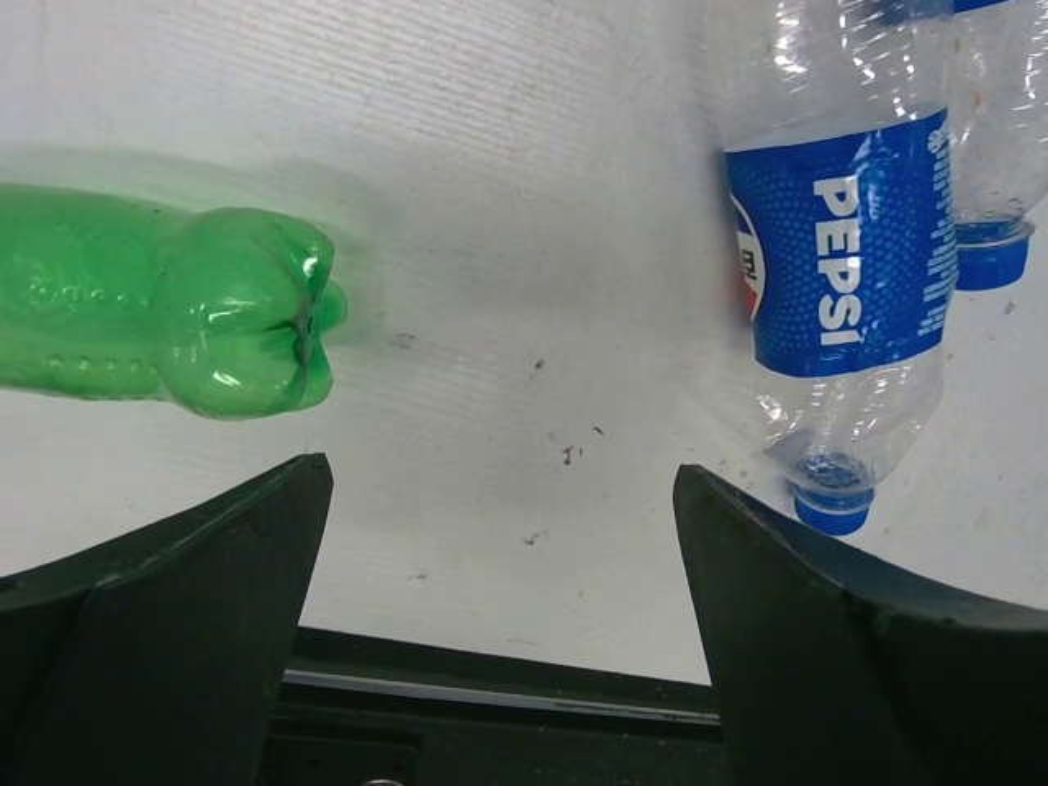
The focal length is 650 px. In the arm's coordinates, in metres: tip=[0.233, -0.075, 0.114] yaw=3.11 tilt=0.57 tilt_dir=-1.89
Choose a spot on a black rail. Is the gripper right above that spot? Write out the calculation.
Black rail: at (493, 696)
Spot straight below the gripper: (464, 355)
Offset right in the picture ≈ 0.010 m
Offset up in the picture ≈ -0.178 m
Picture right, in the arm's axes = (cos(yaw), sin(yaw)) = (cos(3.11), sin(3.11)) = (-1.000, 0.032)
Picture up, in the arm's axes = (-sin(yaw), cos(yaw)) = (-0.032, -1.000)
Move = offset right × picture right + offset up × picture up = 0.010 × (-1.000, 0.032) + (-0.178) × (-0.032, -1.000) = (-0.004, 0.178) m
Target = tip + move = (0.233, -0.075) + (-0.004, 0.178) = (0.229, 0.103) m
Length of the move = √((-0.004)² + 0.178²) = 0.178 m
Lined up (within 0.02 m)? 0.178 ≥ 0.02, so no
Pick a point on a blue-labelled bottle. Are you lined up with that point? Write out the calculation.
Blue-labelled bottle: at (844, 264)
Spot straight below the gripper: (464, 355)
Offset right in the picture ≈ 0.113 m
Offset up in the picture ≈ 0.040 m
Picture right, in the arm's axes = (cos(yaw), sin(yaw)) = (cos(3.11), sin(3.11)) = (-1.000, 0.032)
Picture up, in the arm's axes = (-sin(yaw), cos(yaw)) = (-0.032, -1.000)
Move = offset right × picture right + offset up × picture up = 0.113 × (-1.000, 0.032) + 0.040 × (-0.032, -1.000) = (-0.114, -0.036) m
Target = tip + move = (0.233, -0.075) + (-0.114, -0.036) = (0.119, -0.111) m
Length of the move = √((-0.114)² + (-0.036)²) = 0.120 m
Lined up (within 0.02 m)? 0.120 ≥ 0.02, so no
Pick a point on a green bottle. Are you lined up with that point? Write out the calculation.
Green bottle: at (166, 320)
Spot straight below the gripper: (464, 355)
Offset right in the picture ≈ -0.080 m
Offset up in the picture ≈ 0.030 m
Picture right, in the arm's axes = (cos(yaw), sin(yaw)) = (cos(3.11), sin(3.11)) = (-1.000, 0.032)
Picture up, in the arm's axes = (-sin(yaw), cos(yaw)) = (-0.032, -1.000)
Move = offset right × picture right + offset up × picture up = -0.080 × (-1.000, 0.032) + 0.030 × (-0.032, -1.000) = (0.079, -0.033) m
Target = tip + move = (0.233, -0.075) + (0.079, -0.033) = (0.312, -0.108) m
Length of the move = √(0.079² + (-0.033)²) = 0.086 m
Lined up (within 0.02 m)? 0.086 ≥ 0.02, so no
